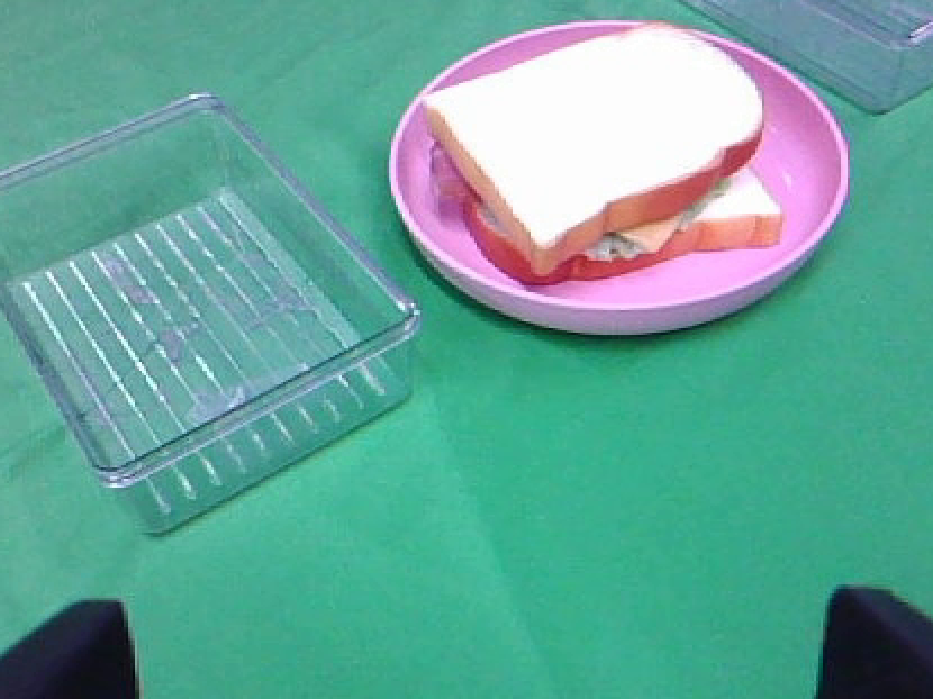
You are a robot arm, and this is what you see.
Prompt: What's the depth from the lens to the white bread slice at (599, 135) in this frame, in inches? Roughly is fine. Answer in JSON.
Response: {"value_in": 19}

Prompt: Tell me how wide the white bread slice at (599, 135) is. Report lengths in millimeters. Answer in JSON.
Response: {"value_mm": 138}

